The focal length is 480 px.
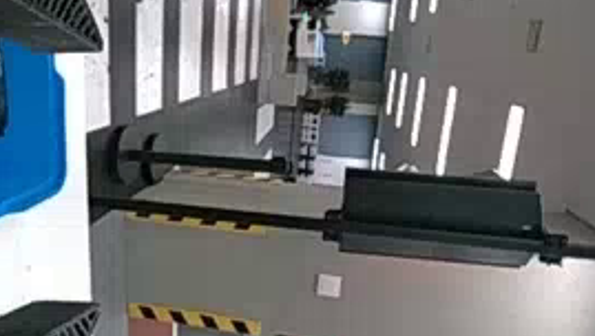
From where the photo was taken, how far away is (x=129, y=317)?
9.487ft

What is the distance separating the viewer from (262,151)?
8107 millimetres

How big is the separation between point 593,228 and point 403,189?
1794 millimetres

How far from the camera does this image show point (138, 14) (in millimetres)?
2572

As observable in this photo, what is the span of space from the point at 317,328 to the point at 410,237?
1.193 meters

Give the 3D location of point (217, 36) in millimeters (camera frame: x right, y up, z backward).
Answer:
(-721, 1182, -4285)

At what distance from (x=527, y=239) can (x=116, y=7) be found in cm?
208.4

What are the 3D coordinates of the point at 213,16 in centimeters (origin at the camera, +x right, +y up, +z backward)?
(-72.8, 130.3, -409.9)

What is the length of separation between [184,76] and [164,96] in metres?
0.426

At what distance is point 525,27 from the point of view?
4441mm

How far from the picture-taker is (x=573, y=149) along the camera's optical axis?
3.316 meters

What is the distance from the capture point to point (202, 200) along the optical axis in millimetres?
2785

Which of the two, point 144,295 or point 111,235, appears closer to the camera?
point 111,235

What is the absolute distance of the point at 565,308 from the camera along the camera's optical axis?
8.384ft

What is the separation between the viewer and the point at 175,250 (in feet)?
8.763

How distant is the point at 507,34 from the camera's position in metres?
4.891

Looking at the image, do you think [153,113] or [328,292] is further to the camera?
[153,113]

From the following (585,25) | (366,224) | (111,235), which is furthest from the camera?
(585,25)

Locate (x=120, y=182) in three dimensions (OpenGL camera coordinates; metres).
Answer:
(-0.974, -0.079, -2.574)

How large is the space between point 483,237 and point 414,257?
295 millimetres

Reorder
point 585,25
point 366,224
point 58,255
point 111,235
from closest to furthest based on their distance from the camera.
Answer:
1. point 58,255
2. point 366,224
3. point 111,235
4. point 585,25

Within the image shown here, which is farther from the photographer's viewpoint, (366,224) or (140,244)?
(140,244)

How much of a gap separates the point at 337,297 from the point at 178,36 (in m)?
2.018
